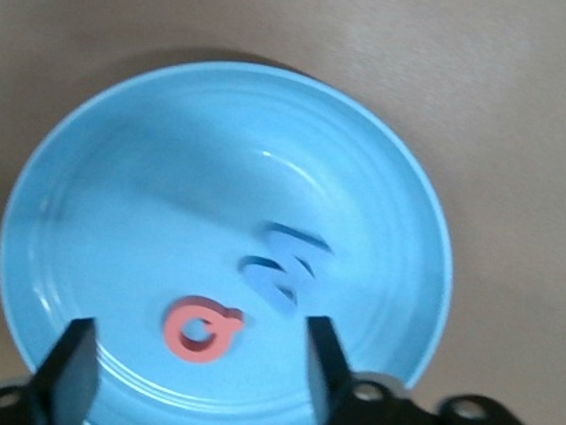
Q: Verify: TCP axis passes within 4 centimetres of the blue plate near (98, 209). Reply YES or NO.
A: NO
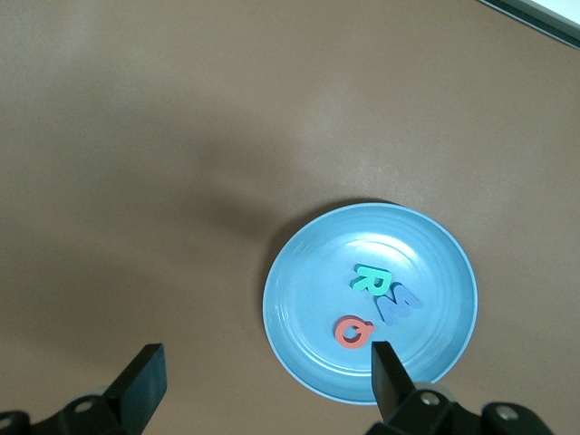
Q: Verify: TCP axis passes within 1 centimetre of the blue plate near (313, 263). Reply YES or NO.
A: NO
